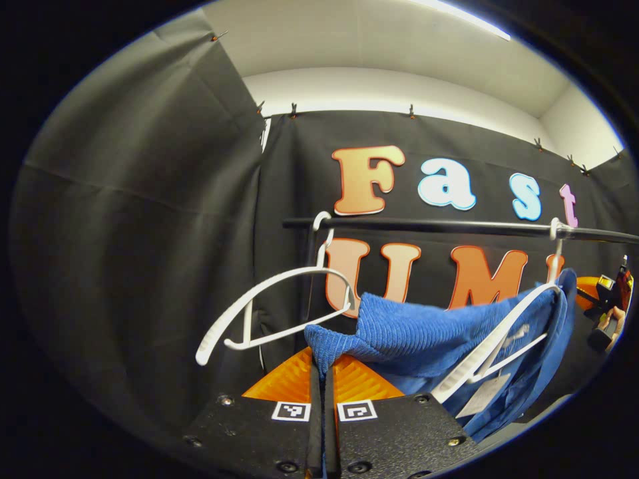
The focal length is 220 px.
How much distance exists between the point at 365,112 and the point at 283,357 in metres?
1.324

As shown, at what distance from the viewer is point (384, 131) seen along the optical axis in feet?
2.640

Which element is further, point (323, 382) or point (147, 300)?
point (147, 300)

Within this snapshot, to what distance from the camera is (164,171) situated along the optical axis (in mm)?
358

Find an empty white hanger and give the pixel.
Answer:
(273, 303)

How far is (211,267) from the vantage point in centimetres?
59.5

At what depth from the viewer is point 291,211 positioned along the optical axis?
2.781ft

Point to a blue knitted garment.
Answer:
(432, 336)

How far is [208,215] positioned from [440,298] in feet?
2.667

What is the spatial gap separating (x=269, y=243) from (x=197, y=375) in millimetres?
620

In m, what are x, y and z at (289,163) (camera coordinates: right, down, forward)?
(-0.132, -0.379, 0.881)

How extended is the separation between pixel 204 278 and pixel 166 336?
0.775 ft

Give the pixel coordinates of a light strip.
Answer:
(465, 16)

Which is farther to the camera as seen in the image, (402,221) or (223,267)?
(223,267)

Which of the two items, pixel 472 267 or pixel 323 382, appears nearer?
pixel 323 382

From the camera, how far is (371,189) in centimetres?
76.0

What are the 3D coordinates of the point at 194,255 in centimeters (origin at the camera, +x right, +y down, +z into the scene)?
(-34.3, 4.7, 51.2)

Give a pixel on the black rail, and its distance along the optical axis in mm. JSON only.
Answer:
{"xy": [465, 226], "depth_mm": 216}

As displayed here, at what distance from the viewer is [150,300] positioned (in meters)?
0.332

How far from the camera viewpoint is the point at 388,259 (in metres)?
0.693

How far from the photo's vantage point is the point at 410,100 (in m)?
0.810
